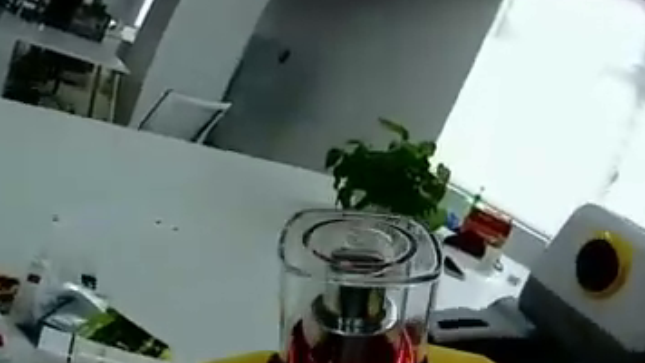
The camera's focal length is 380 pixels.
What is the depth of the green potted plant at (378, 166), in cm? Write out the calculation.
Physical span ≈ 36.6 cm
Opposite edges: (327, 153), (446, 185)
Span in the image = √((446 - 327)² + (185 - 153)²) = 123 px
Distance = focal length × physical span / span in the image = 380 × 36.6 / 123 = 113.1 cm
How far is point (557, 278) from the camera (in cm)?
15.5
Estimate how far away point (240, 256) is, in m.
0.672
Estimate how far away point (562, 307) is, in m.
0.149
